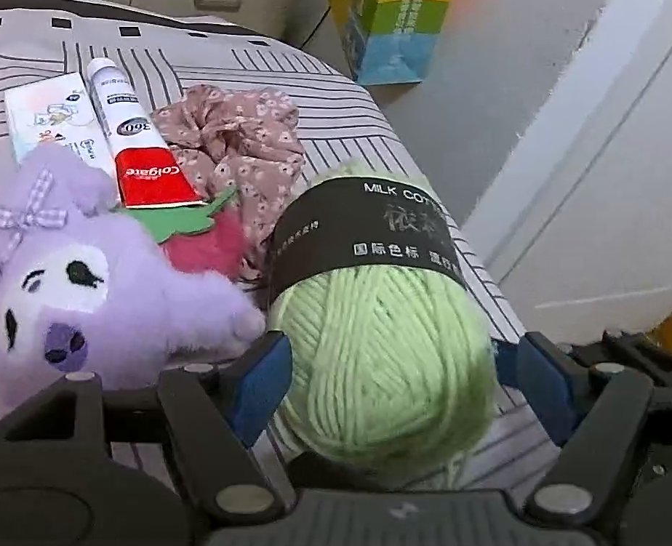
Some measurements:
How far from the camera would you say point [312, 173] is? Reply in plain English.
Roughly 0.314 m from the viewpoint.
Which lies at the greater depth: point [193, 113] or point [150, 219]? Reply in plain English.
The more distant is point [193, 113].
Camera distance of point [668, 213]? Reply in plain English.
Maybe 0.862 m.
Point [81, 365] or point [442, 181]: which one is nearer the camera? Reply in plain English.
That would be point [81, 365].
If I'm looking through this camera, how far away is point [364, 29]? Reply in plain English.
0.662 m.
